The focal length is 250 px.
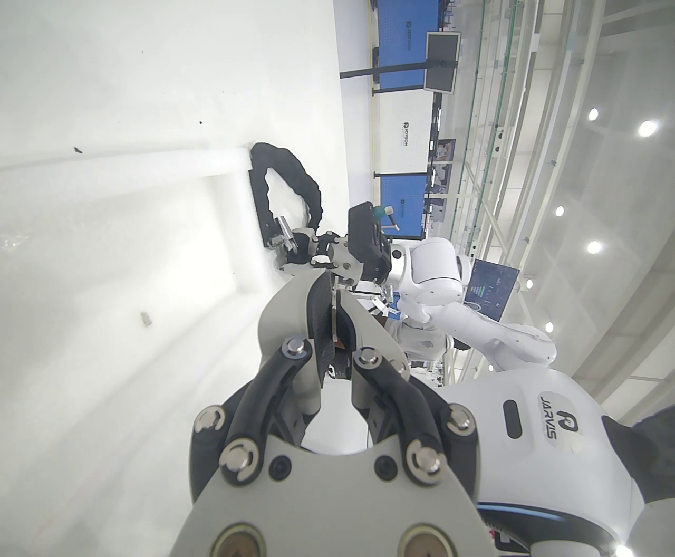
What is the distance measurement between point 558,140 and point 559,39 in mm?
1588

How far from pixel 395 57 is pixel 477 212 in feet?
11.52

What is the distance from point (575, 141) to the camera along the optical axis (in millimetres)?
3625

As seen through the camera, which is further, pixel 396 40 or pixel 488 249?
pixel 488 249

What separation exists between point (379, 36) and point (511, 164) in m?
3.36

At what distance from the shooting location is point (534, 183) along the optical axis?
13.623 ft

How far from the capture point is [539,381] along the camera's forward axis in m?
0.45

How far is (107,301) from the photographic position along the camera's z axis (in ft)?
0.52

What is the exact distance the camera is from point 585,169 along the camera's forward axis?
3.49 meters

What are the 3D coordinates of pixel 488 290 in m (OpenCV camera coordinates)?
(2.596, 0.064, 4.062)

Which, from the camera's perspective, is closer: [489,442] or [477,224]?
[489,442]

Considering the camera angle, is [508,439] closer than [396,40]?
Yes

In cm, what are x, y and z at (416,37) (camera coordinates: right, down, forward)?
(106.4, -305.6, 288.8)

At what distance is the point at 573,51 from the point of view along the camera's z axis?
324.1 centimetres

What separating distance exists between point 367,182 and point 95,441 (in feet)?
13.43

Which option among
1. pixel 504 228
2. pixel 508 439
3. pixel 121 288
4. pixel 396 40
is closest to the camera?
pixel 121 288

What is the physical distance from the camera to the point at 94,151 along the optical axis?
5.94 inches

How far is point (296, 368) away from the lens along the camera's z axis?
0.283ft

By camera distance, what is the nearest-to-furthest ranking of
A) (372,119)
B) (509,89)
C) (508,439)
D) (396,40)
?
(508,439), (396,40), (372,119), (509,89)

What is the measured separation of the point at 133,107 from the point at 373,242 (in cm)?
25.0

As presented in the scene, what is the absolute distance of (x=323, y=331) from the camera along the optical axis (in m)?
0.11

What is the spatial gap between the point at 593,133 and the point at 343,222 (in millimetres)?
5008

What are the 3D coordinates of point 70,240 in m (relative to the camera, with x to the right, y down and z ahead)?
(-0.151, -0.027, 0.138)
